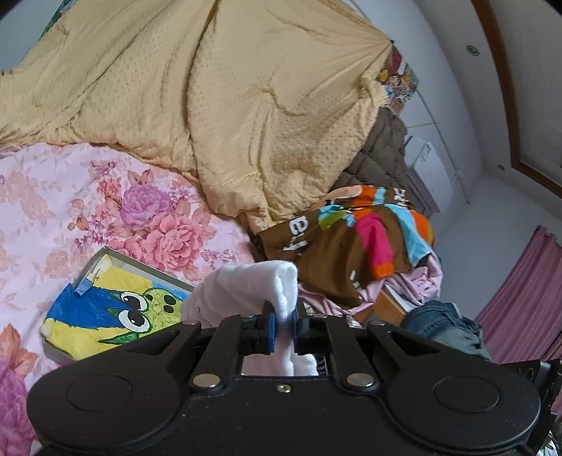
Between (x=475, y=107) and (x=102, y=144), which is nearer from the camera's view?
(x=102, y=144)

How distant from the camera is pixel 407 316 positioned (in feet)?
1.83

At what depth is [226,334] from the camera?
87 millimetres

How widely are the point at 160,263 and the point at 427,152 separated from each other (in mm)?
1649

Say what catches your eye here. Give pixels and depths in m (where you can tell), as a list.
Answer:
- flowered bed sheet [46,196]
- brown colourful garment [351,246]: 0.644 m
- white cloth [253,284]: 0.135 m
- yellow quilt [218,105]: 0.730 m
- painted box [116,309]: 0.350 m

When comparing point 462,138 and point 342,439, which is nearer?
point 342,439

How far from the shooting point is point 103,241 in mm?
418

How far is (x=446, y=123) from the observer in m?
1.67

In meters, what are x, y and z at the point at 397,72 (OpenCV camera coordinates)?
(0.661, -0.993, 1.196)

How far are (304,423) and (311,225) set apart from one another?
2.275 ft

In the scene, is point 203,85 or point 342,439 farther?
point 203,85

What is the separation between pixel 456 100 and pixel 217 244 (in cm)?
219.8

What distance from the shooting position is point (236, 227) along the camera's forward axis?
0.71 metres

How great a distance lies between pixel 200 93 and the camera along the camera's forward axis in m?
0.67

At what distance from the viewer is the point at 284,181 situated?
2.601 ft

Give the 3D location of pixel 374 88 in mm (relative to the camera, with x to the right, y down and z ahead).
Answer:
(329, -557, 792)

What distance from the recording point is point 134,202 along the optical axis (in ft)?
1.66

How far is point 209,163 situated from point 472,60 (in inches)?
78.41
